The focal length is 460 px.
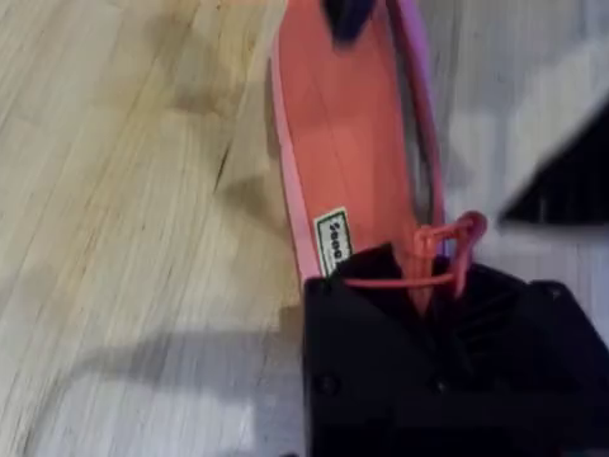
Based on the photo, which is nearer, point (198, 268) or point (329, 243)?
point (329, 243)

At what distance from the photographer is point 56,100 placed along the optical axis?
29.1 cm

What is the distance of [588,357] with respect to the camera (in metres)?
0.131

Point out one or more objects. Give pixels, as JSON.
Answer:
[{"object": "zipper cord", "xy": [471, 230]}]

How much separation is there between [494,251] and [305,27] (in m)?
0.165

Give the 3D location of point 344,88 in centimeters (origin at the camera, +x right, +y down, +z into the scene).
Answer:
(1.8, -6.3, 20.7)

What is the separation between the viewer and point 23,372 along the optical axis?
0.232 m

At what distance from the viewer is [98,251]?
0.257 meters

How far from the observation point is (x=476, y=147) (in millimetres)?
300

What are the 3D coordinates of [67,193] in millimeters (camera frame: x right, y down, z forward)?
(-139, -20, 269)

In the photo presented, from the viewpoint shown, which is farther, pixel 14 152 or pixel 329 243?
pixel 14 152

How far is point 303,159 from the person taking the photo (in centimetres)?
22.1

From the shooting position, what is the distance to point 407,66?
0.192 metres

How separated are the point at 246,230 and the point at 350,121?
96 mm

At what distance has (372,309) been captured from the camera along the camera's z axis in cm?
15.1

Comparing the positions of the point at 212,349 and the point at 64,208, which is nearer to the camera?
the point at 212,349

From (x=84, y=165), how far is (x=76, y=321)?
94mm

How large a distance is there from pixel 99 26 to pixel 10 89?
0.237 ft
